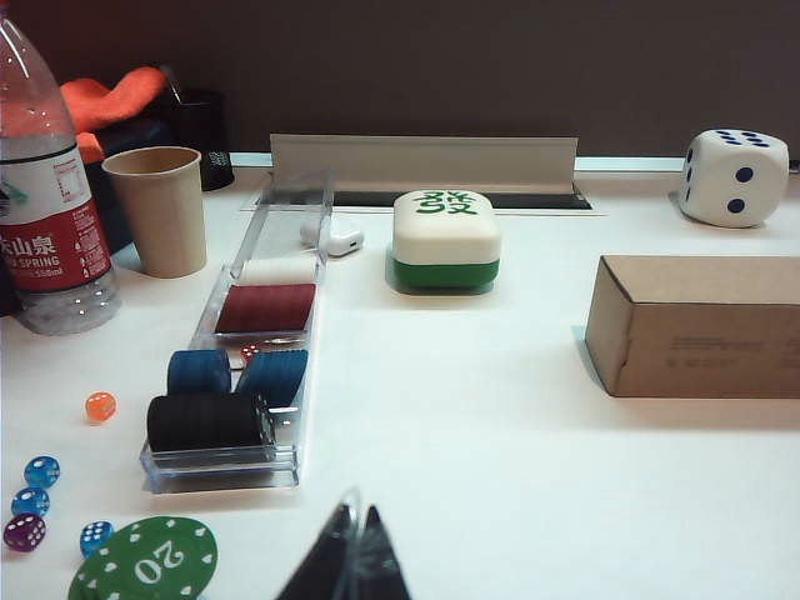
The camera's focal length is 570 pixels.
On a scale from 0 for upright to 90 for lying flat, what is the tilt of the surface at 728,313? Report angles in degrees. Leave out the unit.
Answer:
4
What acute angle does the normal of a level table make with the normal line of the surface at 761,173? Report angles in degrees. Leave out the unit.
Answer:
87
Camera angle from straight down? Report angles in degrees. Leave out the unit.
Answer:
59
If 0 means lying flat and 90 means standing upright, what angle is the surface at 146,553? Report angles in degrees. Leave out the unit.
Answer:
5
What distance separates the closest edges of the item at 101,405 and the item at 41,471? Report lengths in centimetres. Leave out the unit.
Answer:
3.9
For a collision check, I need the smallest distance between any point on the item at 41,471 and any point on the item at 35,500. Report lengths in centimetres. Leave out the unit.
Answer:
1.0
